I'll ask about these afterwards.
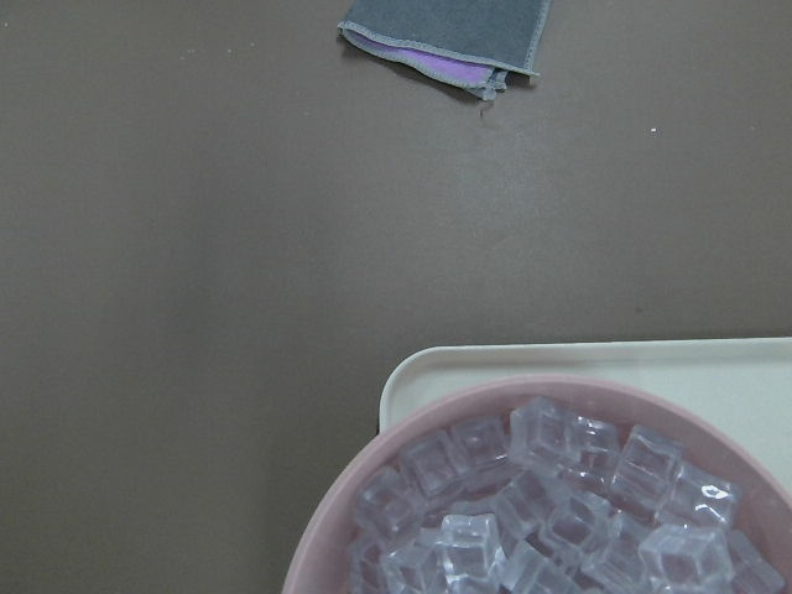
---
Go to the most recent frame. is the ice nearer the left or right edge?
right
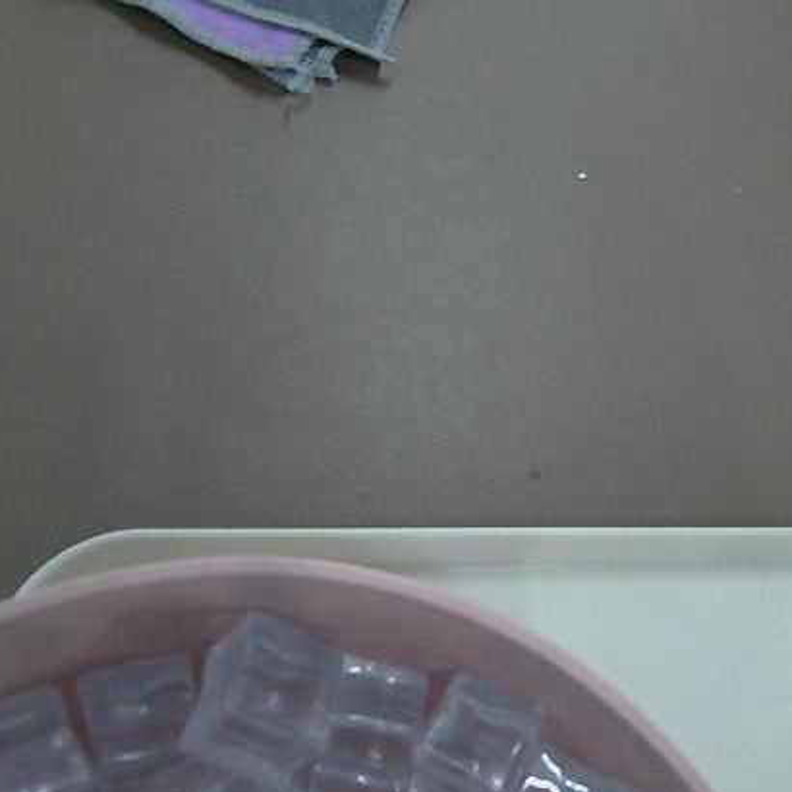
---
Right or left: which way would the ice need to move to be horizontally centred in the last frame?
right
